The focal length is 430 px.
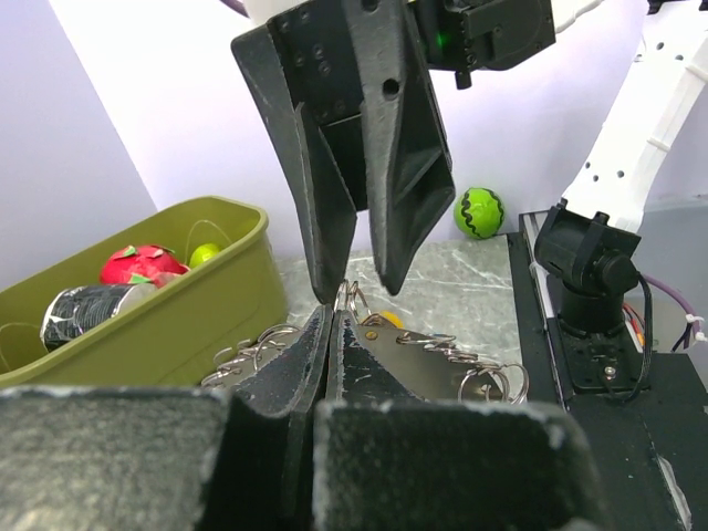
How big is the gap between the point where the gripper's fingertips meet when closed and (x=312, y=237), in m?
0.040

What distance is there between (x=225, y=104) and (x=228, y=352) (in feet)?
1.415

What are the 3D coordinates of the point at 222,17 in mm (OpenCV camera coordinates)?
(-201, -390, 667)

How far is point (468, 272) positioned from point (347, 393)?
60.3cm

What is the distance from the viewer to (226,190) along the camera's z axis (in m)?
0.843

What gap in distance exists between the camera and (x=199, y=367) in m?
0.561

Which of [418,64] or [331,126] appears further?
[331,126]

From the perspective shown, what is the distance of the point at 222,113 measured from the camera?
2.476 ft

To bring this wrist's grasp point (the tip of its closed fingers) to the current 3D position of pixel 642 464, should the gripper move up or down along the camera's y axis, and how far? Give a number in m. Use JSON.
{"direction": "down", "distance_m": 0.148}

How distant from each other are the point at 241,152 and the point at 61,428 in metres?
0.811

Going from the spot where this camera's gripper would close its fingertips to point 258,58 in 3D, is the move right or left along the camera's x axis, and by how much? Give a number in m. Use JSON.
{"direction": "left", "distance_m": 0.034}

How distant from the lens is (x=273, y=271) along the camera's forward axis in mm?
618

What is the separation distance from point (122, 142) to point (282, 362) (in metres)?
0.885

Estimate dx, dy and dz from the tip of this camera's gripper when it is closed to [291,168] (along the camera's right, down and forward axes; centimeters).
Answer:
(-2.0, -6.0, 3.4)

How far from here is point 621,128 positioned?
0.395 m

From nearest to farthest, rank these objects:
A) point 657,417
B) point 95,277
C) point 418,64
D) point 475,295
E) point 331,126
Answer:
point 418,64 → point 331,126 → point 657,417 → point 475,295 → point 95,277

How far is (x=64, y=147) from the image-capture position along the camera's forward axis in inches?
28.27

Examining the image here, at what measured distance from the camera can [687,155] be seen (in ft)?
2.103

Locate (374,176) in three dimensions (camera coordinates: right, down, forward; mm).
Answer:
(8, -35, 166)

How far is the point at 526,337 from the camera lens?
1.712ft

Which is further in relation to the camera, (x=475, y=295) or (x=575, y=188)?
(x=475, y=295)

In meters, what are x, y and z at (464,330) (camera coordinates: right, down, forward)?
(0.143, 0.079, 0.555)

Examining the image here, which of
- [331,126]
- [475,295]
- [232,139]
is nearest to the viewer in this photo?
[331,126]

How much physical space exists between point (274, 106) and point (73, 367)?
0.406 meters

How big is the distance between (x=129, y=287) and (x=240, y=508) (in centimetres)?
53.5

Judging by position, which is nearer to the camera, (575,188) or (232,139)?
(575,188)

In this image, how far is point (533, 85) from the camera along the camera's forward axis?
0.633m
